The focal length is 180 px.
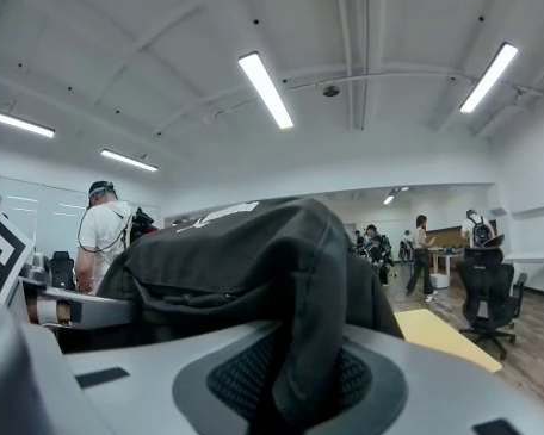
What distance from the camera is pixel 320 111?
2.985 metres

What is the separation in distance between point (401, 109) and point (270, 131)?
264.1 centimetres

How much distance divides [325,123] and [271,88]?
1950mm

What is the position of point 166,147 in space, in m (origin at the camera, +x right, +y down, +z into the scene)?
(-2.585, -1.713, 4.015)

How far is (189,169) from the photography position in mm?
4598

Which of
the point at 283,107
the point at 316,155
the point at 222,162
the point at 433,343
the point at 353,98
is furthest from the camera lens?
the point at 222,162

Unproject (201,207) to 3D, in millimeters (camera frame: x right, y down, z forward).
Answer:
(-1726, -240, 4292)

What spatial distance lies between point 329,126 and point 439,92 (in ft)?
6.992

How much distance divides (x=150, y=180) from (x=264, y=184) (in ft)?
10.980

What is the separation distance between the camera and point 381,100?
2423mm

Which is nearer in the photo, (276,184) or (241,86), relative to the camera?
(241,86)

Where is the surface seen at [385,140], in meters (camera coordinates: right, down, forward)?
(2.158, -1.552, 2.927)

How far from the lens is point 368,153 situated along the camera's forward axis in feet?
9.962

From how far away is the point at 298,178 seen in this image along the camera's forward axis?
3.493 meters

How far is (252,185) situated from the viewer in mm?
3839

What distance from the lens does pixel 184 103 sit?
115.21 inches

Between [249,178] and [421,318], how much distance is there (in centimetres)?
372.8

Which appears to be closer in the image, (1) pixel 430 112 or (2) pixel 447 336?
(2) pixel 447 336

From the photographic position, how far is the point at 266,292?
0.336 ft

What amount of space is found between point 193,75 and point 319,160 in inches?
104.49

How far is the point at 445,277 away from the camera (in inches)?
108.53

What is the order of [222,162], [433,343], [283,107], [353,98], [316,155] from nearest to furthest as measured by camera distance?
[433,343], [283,107], [353,98], [316,155], [222,162]

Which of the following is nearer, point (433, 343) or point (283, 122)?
point (433, 343)
